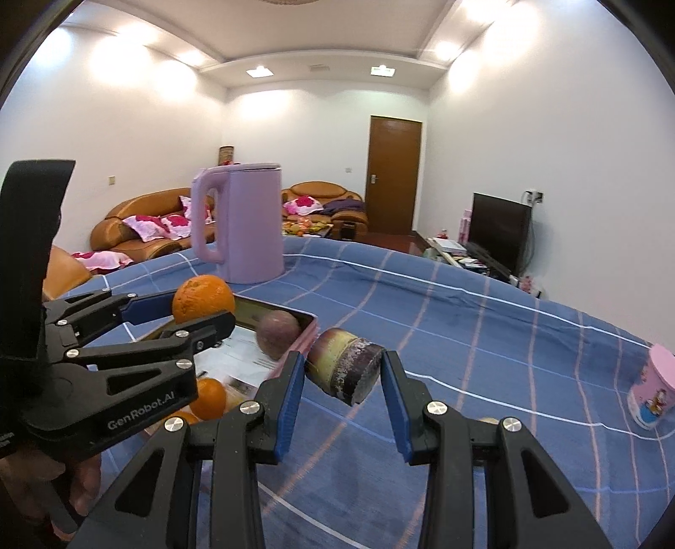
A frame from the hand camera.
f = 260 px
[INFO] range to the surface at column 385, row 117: 360.3 cm.
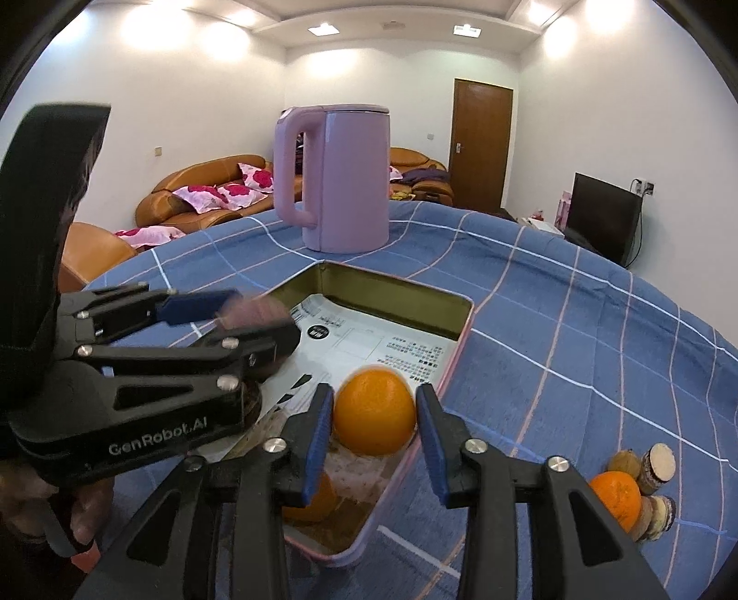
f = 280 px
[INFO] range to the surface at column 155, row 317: 12.3 cm.
